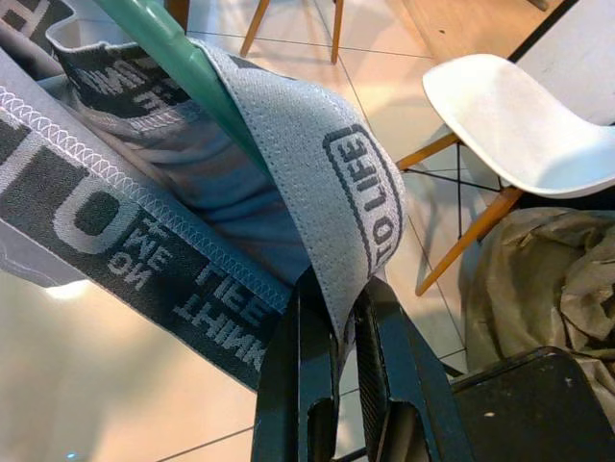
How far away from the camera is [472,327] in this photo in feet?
3.086

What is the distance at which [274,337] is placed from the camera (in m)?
0.074

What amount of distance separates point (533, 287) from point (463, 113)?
40.9 centimetres

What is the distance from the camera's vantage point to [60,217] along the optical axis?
9.7cm

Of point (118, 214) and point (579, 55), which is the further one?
point (579, 55)

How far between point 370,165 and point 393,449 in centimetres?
5.3

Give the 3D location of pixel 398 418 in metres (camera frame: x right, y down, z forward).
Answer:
(0.015, 0.032, 0.065)

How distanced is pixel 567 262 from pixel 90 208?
0.944 meters

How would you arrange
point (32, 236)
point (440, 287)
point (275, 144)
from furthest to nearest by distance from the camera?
point (440, 287) → point (32, 236) → point (275, 144)

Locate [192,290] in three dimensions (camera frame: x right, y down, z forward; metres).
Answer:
(-0.030, 0.017, 0.102)

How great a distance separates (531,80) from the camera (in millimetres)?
881

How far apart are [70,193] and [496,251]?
100.2 centimetres

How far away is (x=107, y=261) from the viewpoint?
10.0 cm

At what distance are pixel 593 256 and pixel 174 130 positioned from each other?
0.883m

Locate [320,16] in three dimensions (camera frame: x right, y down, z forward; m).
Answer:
(0.043, -0.711, 1.309)

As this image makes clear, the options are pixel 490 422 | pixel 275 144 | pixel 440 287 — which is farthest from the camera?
pixel 440 287

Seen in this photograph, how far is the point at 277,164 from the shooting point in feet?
0.229

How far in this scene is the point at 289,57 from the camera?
3.879ft

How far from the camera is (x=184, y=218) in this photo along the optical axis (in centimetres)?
10.7

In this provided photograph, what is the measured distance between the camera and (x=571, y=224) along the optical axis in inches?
34.31

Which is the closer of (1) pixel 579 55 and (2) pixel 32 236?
(2) pixel 32 236

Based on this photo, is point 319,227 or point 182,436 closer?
point 319,227
